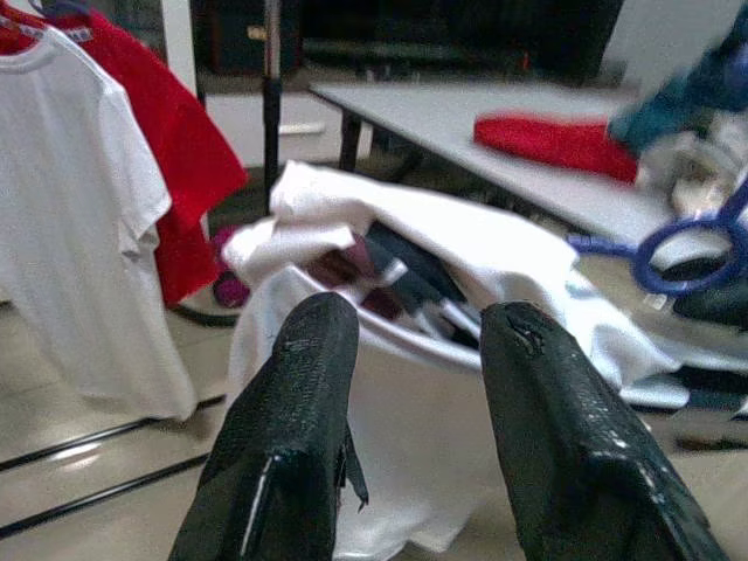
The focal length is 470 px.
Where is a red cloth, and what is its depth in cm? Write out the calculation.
Position in the image: (552, 140)
Opposite edges: (477, 120), (631, 155)
Size in the image = sqrt((631 - 477)^2 + (155 - 120)^2) = 158 px
Physical size: about 19.9 cm
Depth = focal length * physical size / size in the image = 470 * 19.9 / 158 = 59.2 cm
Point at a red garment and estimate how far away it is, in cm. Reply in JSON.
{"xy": [201, 170], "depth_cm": 57.1}
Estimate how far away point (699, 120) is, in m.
0.544
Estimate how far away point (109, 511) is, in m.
0.821
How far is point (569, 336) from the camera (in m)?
0.079
